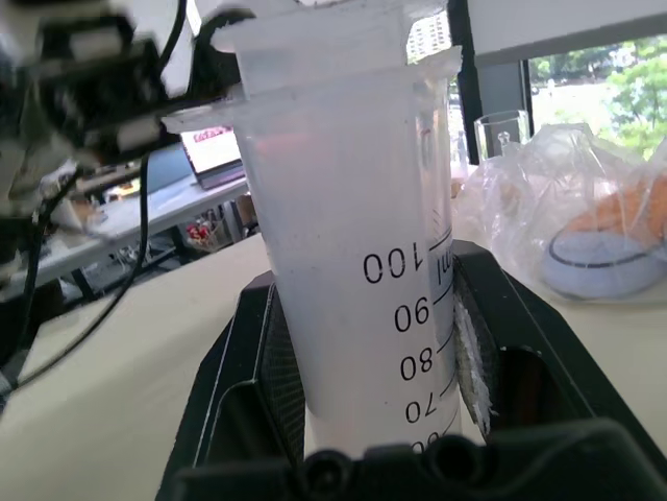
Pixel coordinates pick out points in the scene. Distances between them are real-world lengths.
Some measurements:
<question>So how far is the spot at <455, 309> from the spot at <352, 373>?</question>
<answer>Around 0.9 in</answer>
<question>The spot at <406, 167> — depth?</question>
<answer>Around 2.6 in</answer>
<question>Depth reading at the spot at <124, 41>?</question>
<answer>Around 6.1 in</answer>
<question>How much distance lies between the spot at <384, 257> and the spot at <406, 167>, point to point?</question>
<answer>Around 0.6 in</answer>
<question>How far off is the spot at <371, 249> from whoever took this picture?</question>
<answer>Around 2.7 in</answer>
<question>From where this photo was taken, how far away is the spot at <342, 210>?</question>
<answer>Around 2.7 in</answer>
